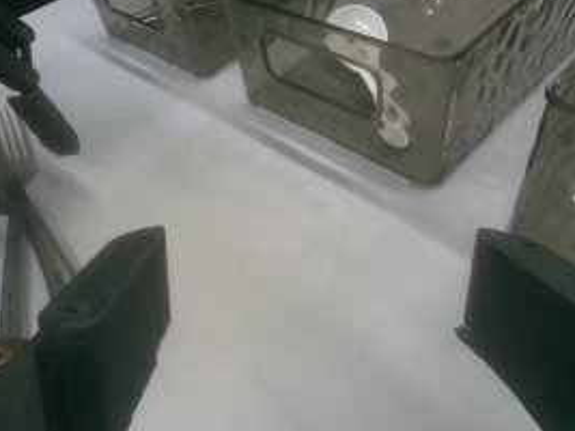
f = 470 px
nearest to cam (the point at (199, 106)|the point at (186, 363))	The point at (186, 363)
nearest to cam (the point at (464, 158)|the point at (57, 179))	The point at (464, 158)
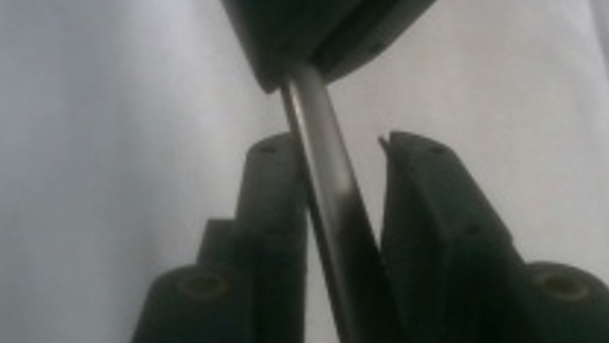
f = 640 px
nearest to cam (the point at (305, 107)|the point at (139, 27))	The point at (305, 107)
nearest to cam (the point at (288, 238)|the point at (352, 156))	The point at (288, 238)
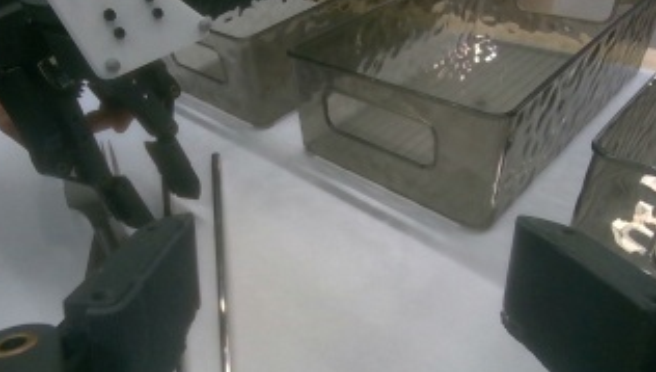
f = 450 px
nearest to cam (the point at (266, 94)|the point at (636, 277))	The point at (636, 277)
nearest to cam (the point at (11, 71)|the point at (252, 15))	The point at (11, 71)
